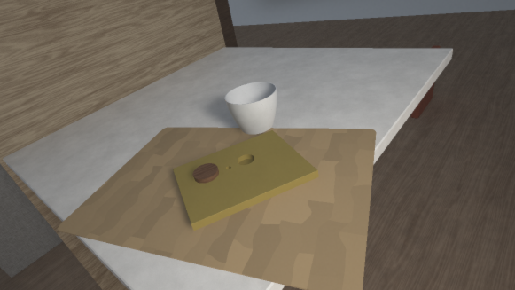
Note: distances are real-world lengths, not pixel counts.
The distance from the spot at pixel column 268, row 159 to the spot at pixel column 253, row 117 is 10.1cm.
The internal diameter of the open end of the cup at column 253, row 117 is 9.5cm.
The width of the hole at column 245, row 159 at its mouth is 2.9cm.
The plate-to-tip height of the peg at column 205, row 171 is 0.8cm.
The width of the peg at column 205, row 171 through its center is 4.1cm.
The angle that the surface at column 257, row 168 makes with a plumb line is 90 degrees.
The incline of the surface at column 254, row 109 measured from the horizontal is 83 degrees.
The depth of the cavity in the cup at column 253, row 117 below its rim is 7.0cm.
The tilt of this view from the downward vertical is 59 degrees.
